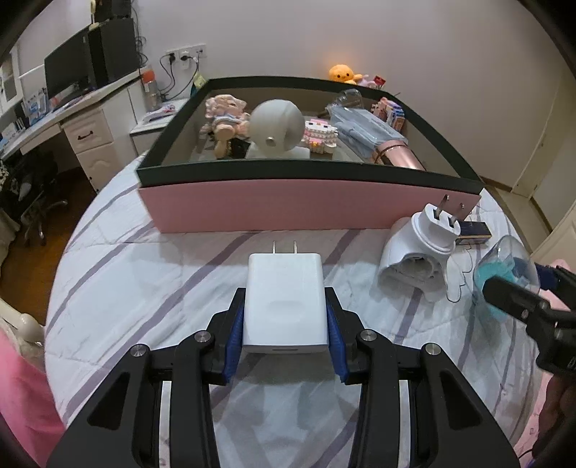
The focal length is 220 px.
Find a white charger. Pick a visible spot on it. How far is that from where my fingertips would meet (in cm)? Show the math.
Where the fingertips would meet: pixel (282, 294), depth ≈ 13.1 cm
White charger: pixel (284, 302), depth ≈ 10.1 cm
Forward = object depth - fingertip depth = 10.1 - 13.1 = -3.0 cm
Right of the fingertips ≈ 0.1 cm
Down from the fingertips ≈ -0.4 cm
Total distance = sqrt(forward^2 + right^2 + down^2) = sqrt((-3.0)^2 + 0.1^2 + (-0.4)^2) = 3.0 cm
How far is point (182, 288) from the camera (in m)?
0.129
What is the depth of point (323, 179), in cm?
12.9
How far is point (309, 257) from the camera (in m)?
0.117
